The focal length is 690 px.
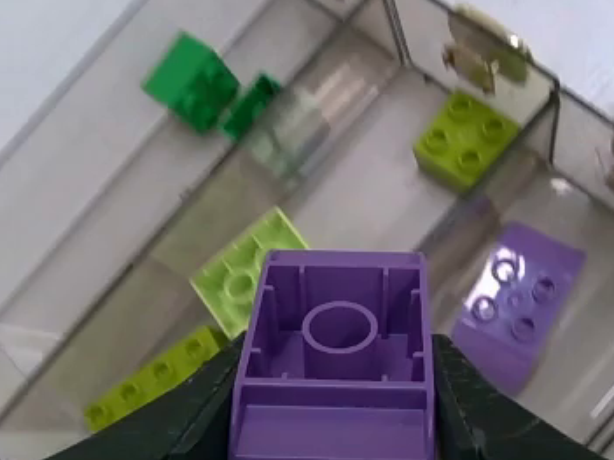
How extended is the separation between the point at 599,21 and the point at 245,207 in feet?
0.56

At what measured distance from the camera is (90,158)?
34.2cm

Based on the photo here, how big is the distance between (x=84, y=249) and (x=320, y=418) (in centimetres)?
24.8

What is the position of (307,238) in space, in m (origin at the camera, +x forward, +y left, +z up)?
(0.298, 0.000, -0.004)

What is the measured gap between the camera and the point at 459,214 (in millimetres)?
221

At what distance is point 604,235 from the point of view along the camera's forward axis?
0.856 feet

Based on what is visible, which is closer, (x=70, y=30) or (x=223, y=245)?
(x=223, y=245)

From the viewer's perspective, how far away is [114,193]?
0.33 meters

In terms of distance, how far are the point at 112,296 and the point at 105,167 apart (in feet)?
0.34

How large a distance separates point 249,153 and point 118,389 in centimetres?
10.9

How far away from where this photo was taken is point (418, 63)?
11.74 inches

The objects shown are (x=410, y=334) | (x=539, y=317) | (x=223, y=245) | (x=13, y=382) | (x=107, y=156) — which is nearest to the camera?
(x=410, y=334)

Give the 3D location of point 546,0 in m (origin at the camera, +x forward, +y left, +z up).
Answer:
(0.297, -0.105, 0.100)

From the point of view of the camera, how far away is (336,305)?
0.12 m

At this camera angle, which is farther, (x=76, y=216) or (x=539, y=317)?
(x=76, y=216)

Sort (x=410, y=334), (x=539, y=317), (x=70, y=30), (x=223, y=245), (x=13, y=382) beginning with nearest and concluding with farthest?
(x=410, y=334), (x=539, y=317), (x=223, y=245), (x=13, y=382), (x=70, y=30)

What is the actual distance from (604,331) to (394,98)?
133 millimetres

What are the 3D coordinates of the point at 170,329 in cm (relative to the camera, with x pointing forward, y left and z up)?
(30.3, 5.9, -4.4)

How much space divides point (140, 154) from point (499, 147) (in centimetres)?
16.9

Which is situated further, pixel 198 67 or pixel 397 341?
pixel 198 67

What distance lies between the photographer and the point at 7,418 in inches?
9.83

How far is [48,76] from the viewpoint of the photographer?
1.195ft

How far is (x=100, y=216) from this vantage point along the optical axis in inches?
13.06
